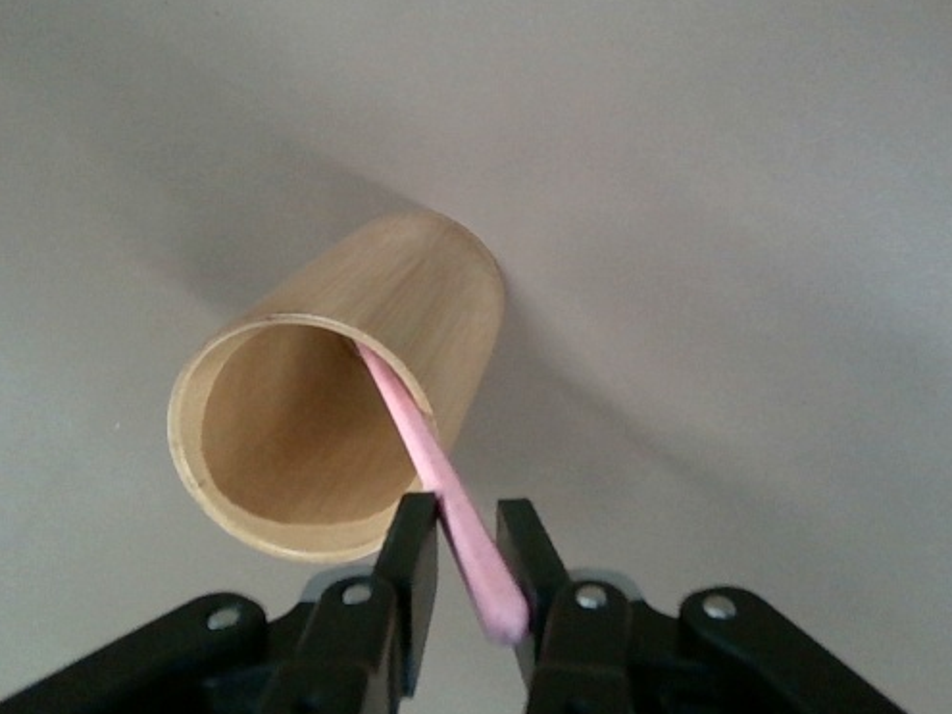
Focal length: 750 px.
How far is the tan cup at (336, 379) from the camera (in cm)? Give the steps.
True span: about 14.2 cm
Endpoints: (228, 530), (450, 221)
Span in pixels = sqrt((450 - 228)^2 + (530 - 221)^2) = 380 px
Depth = focal length * true span / span in pixels = 750 * 14.2 / 380 = 28.0 cm
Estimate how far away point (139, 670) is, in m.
0.098
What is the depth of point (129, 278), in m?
0.342
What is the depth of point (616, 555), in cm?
35.5
